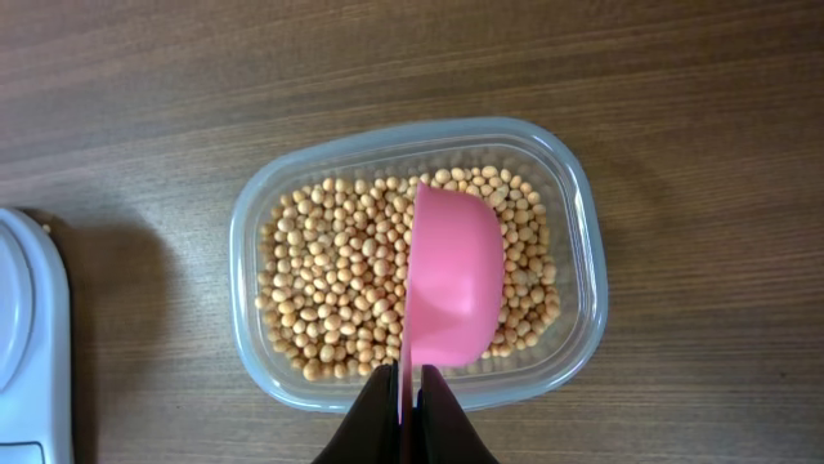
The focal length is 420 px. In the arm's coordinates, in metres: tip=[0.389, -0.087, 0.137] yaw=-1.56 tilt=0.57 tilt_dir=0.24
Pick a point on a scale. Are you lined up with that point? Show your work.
Scale: at (35, 339)
Spot straight below the gripper: (445, 324)
Error right in the image ~ -0.258 m
Error up in the image ~ -0.014 m
Image right, in the arm's axes = (cos(yaw), sin(yaw)) = (cos(-1.56), sin(-1.56)) = (0.011, -1.000)
Image up, in the arm's axes = (-sin(yaw), cos(yaw)) = (1.000, 0.011)
Move = error right * image right + error up * image up = -0.258 * (0.011, -1.000) + (-0.014) * (1.000, 0.011) = (-0.017, 0.258) m
Goal = tip + move = (0.389, -0.087) + (-0.017, 0.258) = (0.372, 0.171) m
Distance to move = sqrt((-0.017)**2 + 0.258**2) = 0.259 m
Lined up (within 0.02 m)? 0.259 >= 0.02, so no
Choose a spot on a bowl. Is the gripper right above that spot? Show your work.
Bowl: at (421, 147)
Spot straight below the gripper: (445, 324)
Error right in the image ~ -0.006 m
Error up in the image ~ 0.083 m
Image right, in the arm's axes = (cos(yaw), sin(yaw)) = (cos(-1.56), sin(-1.56)) = (0.011, -1.000)
Image up, in the arm's axes = (-sin(yaw), cos(yaw)) = (1.000, 0.011)
Move = error right * image right + error up * image up = -0.006 * (0.011, -1.000) + 0.083 * (1.000, 0.011) = (0.083, 0.007) m
Goal = tip + move = (0.389, -0.087) + (0.083, 0.007) = (0.472, -0.080) m
Distance to move = sqrt(0.083**2 + 0.007**2) = 0.083 m
Lined up (within 0.02 m)? 0.083 >= 0.02, so no
